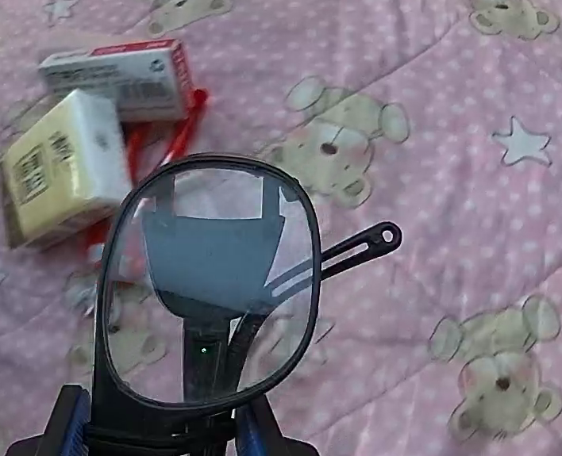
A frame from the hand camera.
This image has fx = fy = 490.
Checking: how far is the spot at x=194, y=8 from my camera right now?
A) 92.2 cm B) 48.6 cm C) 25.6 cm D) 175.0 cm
C)
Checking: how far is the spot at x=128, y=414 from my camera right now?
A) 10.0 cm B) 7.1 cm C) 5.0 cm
A)
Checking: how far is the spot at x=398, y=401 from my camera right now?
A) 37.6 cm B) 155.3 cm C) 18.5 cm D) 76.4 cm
C)
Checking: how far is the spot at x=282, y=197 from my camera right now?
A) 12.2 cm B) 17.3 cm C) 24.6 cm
A)
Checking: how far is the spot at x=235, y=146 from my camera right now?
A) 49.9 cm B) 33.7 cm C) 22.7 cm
C)
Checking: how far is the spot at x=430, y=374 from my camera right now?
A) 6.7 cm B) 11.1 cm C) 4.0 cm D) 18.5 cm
D)
